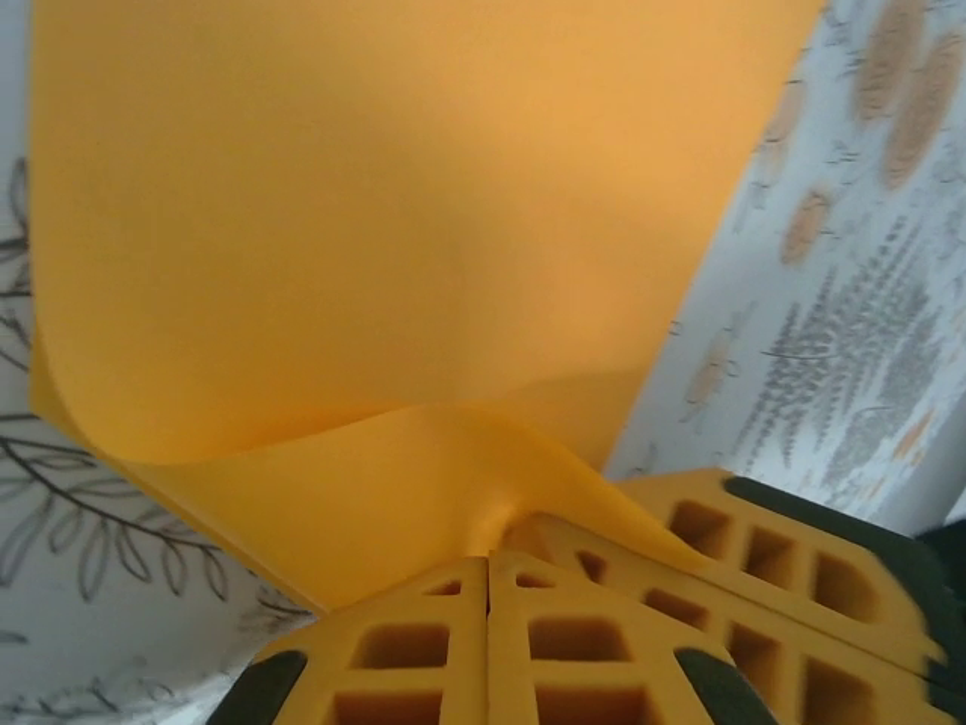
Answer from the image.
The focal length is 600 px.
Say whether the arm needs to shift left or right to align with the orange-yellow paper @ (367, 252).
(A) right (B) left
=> B
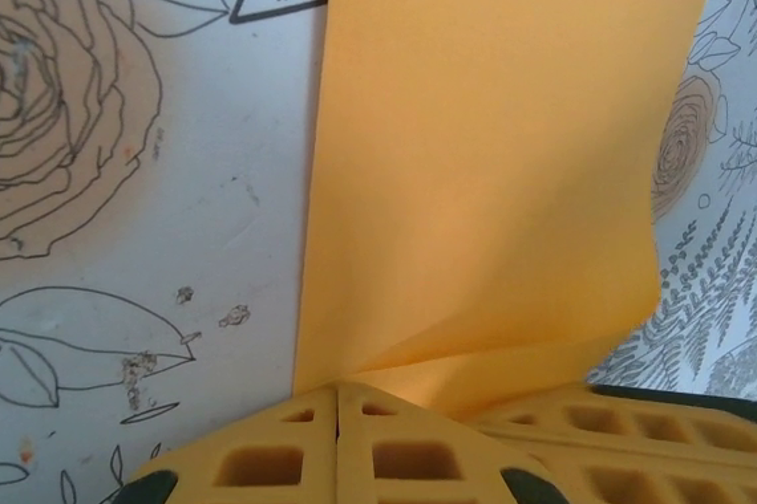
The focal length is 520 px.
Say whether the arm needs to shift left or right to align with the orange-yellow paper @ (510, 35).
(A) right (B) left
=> A
